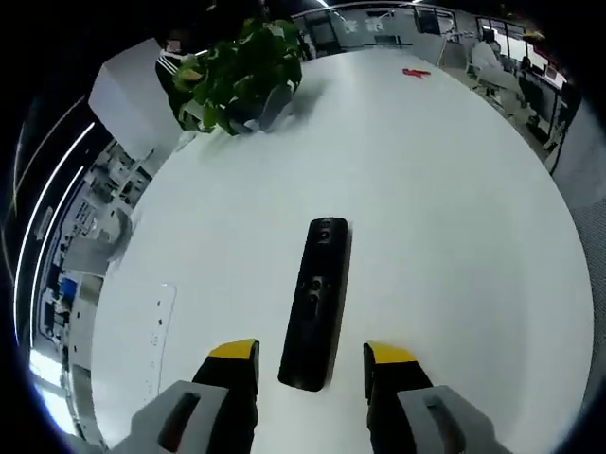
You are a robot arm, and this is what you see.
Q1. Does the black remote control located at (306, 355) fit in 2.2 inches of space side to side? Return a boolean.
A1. True

